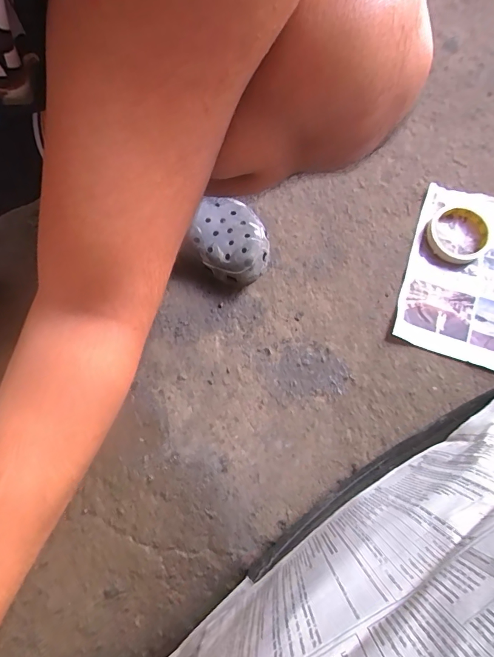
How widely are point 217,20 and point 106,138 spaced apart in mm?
65

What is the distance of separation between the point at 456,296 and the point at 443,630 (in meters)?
0.476

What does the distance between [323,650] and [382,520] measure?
0.106m

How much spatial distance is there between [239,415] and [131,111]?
0.417 metres

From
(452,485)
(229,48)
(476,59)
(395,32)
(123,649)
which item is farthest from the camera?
(476,59)

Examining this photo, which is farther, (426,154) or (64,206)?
(426,154)

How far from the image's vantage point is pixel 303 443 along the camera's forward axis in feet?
1.655

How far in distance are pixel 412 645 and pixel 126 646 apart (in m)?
0.439

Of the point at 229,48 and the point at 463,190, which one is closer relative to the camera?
the point at 229,48

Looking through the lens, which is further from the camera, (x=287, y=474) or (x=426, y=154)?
(x=426, y=154)

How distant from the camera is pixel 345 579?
23.0cm

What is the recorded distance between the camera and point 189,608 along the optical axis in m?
0.464

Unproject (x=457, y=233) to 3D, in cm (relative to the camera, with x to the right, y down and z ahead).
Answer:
(31.9, -14.4, 56.8)

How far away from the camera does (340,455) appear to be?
0.499 metres

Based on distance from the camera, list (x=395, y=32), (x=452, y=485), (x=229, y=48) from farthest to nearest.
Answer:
(x=452, y=485) > (x=395, y=32) > (x=229, y=48)

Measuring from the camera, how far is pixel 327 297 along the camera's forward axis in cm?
55.2

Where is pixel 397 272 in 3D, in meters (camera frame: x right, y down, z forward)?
(0.223, -0.083, 0.559)

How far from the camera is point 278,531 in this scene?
0.481m

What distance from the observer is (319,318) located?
0.546m

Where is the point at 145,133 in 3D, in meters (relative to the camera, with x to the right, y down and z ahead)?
(-0.044, -0.085, 0.164)

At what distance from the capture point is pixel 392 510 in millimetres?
275

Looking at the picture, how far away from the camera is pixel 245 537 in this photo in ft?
1.574

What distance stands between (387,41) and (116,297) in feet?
0.601
